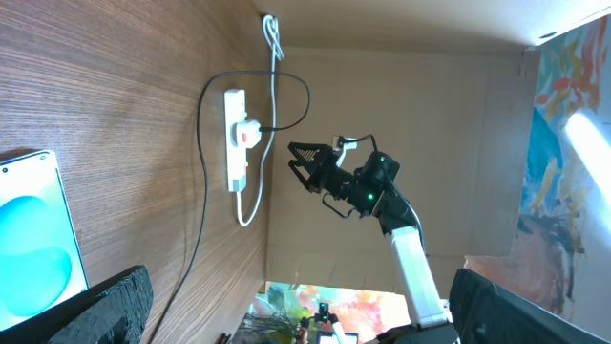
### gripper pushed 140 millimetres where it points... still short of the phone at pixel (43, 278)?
No

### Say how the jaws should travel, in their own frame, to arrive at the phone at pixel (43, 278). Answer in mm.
Left: 198 millimetres, down: 101 millimetres and forward: 102 millimetres

